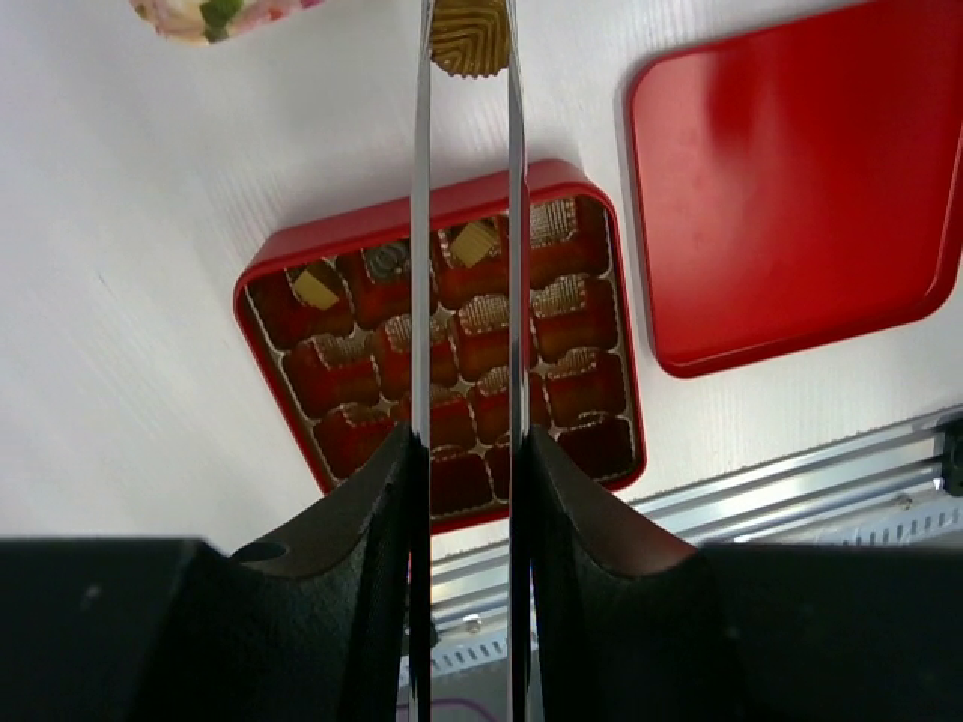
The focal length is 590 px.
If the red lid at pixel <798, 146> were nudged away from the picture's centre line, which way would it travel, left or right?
right

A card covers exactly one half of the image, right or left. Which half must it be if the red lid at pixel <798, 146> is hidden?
right

